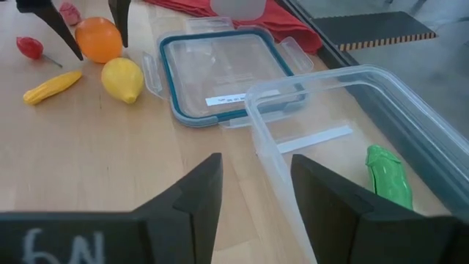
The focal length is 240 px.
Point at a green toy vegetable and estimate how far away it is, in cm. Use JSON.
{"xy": [391, 187], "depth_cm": 21.0}
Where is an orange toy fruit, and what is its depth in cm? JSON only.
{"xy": [98, 39], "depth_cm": 27.9}
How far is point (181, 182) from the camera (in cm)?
7.6
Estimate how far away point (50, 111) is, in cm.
25.7
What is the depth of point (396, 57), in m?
1.924
